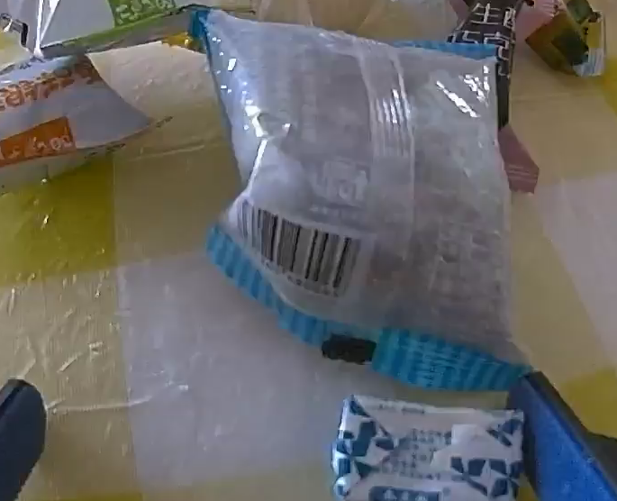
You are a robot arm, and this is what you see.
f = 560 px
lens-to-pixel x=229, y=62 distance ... 10.8 centimetres
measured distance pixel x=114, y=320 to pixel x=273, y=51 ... 7.1 centimetres
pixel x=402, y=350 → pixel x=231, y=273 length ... 4.4 centimetres
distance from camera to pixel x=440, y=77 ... 11.0 centimetres
